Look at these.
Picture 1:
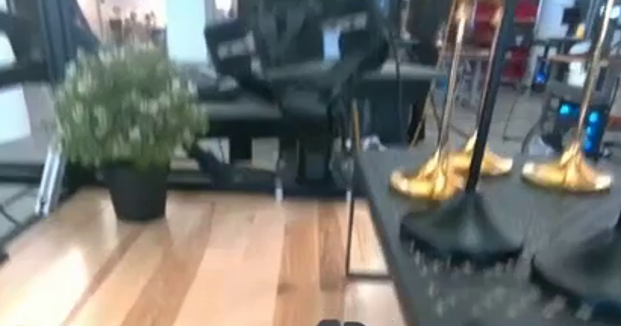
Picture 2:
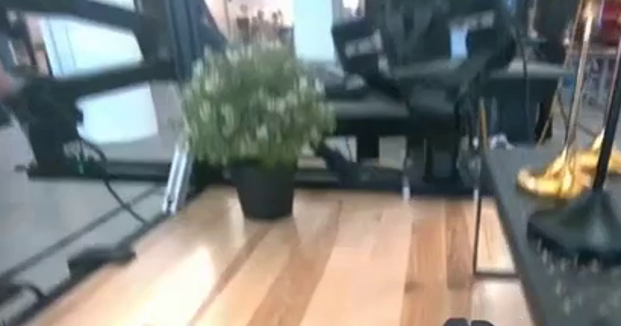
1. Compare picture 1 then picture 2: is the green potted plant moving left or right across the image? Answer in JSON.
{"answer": "right"}
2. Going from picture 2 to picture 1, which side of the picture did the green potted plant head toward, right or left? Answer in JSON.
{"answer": "left"}
